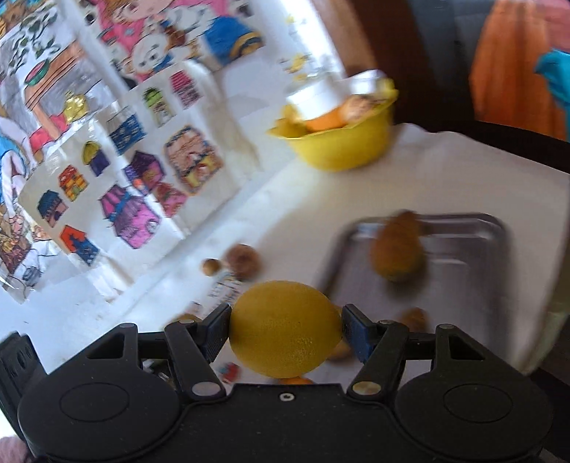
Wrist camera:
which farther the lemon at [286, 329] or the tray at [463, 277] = the tray
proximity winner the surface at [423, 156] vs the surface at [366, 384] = the surface at [366, 384]
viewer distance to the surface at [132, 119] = 34.1 cm
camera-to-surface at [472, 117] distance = 50.9 cm
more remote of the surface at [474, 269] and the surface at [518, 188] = the surface at [518, 188]
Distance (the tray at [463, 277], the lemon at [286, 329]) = 19.5 cm
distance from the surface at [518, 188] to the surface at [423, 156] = 15.7 cm
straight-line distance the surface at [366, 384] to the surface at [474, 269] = 22.5 cm
